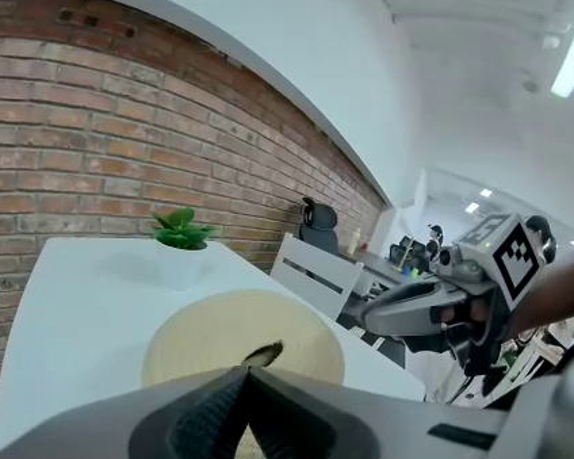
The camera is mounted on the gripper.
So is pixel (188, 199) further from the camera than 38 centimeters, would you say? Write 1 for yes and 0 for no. 1
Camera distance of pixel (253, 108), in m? 0.802 meters
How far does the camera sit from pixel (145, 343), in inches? 8.5 inches
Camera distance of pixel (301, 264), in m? 0.901 meters
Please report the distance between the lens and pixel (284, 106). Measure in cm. 92.8 centimeters
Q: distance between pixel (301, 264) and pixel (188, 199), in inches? 21.2 inches
